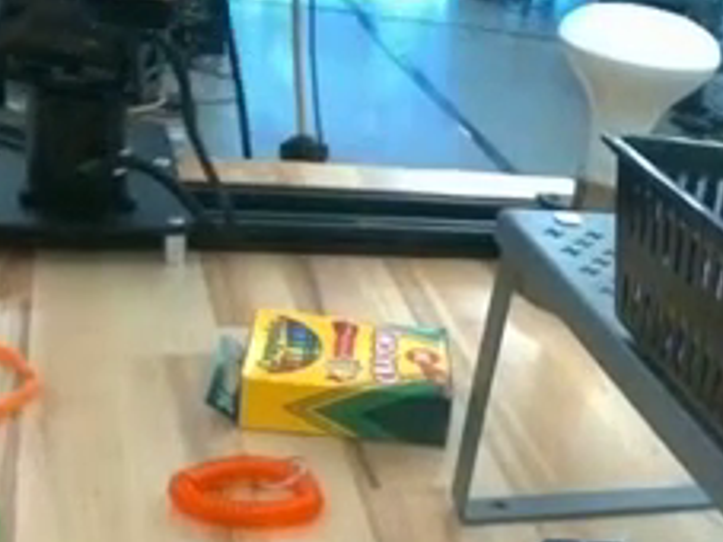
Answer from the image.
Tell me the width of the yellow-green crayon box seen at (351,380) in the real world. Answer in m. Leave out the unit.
0.095
